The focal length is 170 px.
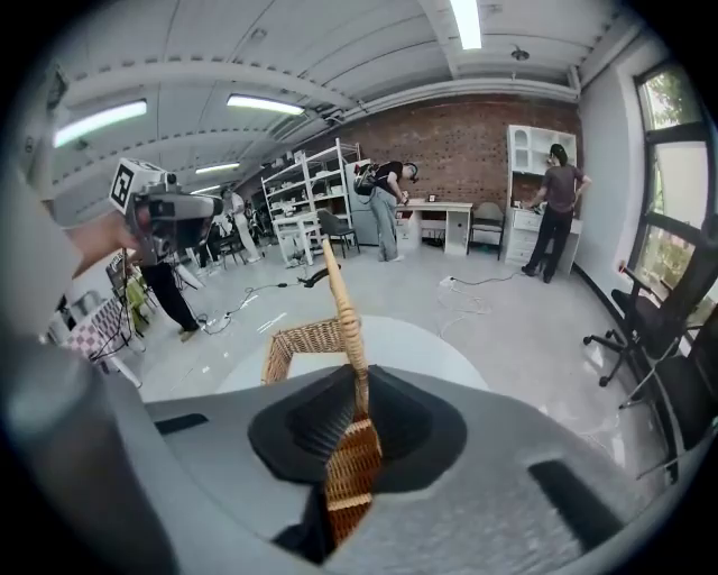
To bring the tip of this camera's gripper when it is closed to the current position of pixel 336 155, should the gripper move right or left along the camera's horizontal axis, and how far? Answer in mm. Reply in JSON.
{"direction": "left", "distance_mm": 482}

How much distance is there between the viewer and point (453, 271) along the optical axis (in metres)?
1.914

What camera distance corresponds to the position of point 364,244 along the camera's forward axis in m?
3.275

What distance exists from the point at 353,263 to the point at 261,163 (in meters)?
5.388

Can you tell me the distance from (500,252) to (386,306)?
80.63 inches

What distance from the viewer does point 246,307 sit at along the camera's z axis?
5.897ft

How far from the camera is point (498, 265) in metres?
1.894

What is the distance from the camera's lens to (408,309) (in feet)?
4.698

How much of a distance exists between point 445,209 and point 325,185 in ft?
8.886

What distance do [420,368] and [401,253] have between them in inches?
100.15

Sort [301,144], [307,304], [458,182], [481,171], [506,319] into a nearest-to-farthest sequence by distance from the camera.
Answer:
[506,319]
[307,304]
[481,171]
[458,182]
[301,144]

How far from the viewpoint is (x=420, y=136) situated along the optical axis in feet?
7.335

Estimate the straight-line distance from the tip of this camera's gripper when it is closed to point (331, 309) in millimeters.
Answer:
1509

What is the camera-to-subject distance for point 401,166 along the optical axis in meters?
1.878

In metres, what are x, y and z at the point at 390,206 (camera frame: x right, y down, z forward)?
(0.379, -0.946, 1.957)

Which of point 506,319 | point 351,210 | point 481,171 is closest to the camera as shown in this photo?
point 506,319

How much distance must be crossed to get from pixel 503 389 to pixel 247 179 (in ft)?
27.169

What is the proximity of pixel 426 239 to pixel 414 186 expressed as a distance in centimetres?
100.8

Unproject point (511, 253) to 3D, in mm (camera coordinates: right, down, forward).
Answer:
(2016, -398, 1804)

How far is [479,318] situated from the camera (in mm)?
1185

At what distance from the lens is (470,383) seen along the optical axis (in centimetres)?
21.7

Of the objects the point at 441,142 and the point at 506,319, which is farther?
the point at 441,142

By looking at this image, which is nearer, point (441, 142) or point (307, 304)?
point (307, 304)

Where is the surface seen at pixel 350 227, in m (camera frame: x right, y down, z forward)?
(-0.186, -1.090, 3.218)

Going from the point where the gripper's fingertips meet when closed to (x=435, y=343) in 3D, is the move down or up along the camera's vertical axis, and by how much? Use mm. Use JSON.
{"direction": "down", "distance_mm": 65}

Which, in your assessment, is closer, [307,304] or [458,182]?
[307,304]

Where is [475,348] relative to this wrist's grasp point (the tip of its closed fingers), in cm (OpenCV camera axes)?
(77.5, 38.5, 85.6)
